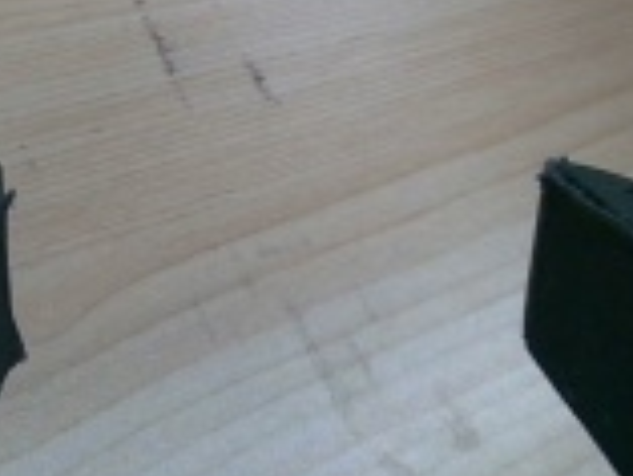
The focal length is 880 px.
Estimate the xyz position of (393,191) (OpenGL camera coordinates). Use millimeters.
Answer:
(18, 12, -218)

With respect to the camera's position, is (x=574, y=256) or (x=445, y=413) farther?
(x=445, y=413)

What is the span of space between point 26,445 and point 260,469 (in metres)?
0.046

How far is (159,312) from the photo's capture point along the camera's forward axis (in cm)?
19.0

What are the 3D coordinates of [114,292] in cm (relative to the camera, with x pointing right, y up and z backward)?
(-4.5, -1.2, -19.0)

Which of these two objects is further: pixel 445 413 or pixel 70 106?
pixel 70 106

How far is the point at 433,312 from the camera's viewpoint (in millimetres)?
202

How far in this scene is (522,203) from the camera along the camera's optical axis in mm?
222

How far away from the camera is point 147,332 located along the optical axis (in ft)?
0.613

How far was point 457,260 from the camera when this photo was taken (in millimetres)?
210

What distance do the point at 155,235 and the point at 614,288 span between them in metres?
0.125

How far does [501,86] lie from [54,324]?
0.134m

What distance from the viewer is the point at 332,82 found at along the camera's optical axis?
0.233m

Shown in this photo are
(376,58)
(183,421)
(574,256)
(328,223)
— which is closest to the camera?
(574,256)

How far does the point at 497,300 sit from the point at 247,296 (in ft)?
0.184

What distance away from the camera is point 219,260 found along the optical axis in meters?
0.199

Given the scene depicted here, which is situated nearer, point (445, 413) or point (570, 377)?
point (570, 377)

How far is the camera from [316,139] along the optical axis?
22.2 centimetres

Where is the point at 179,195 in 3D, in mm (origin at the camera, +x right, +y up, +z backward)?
(-33, 10, -207)

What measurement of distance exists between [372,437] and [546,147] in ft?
0.305

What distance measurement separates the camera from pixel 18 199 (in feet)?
0.649

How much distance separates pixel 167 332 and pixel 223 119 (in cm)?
6.1

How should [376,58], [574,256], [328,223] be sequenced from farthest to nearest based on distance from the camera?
[376,58]
[328,223]
[574,256]
